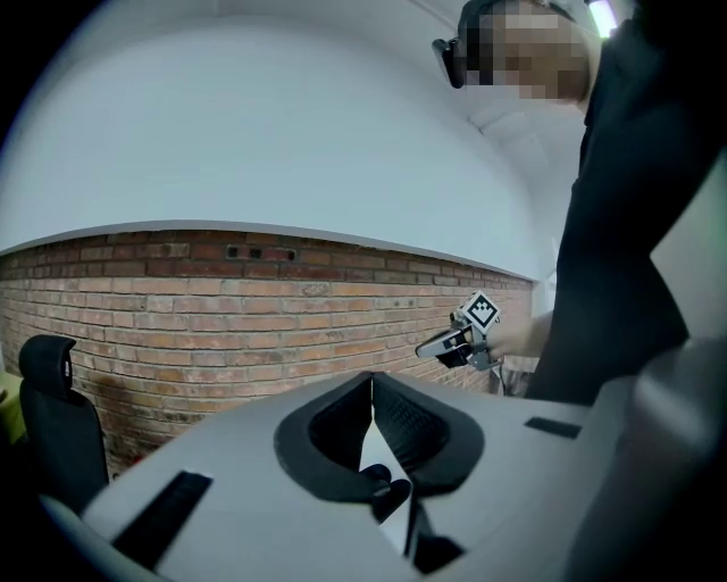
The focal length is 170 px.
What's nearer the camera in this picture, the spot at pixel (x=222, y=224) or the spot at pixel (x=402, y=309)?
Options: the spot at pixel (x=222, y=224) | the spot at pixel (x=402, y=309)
the spot at pixel (x=222, y=224)
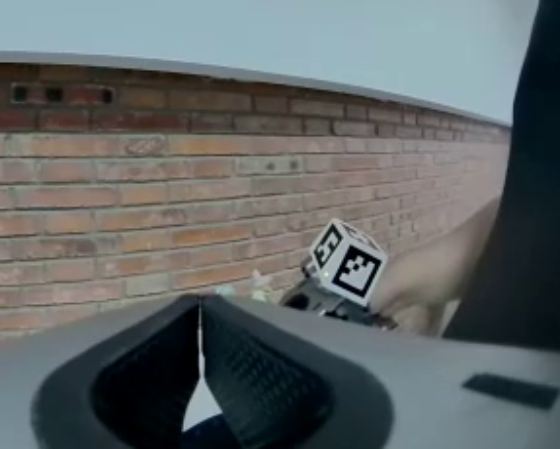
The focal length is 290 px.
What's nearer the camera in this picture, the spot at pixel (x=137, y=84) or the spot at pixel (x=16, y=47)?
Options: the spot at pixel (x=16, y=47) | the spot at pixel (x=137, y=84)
the spot at pixel (x=16, y=47)
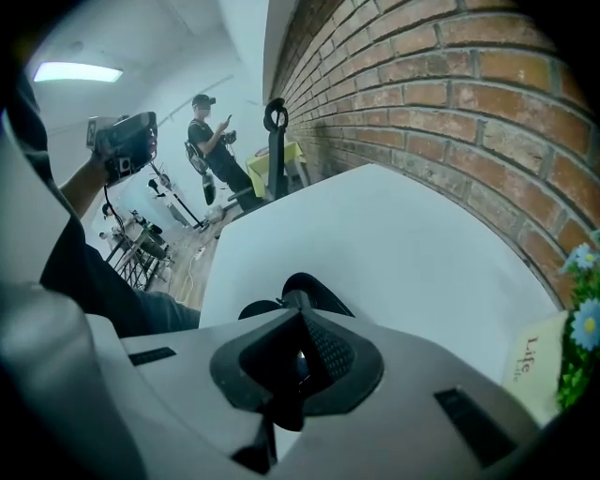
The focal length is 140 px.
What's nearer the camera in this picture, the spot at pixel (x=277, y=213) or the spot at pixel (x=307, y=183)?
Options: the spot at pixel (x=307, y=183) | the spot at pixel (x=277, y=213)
the spot at pixel (x=277, y=213)
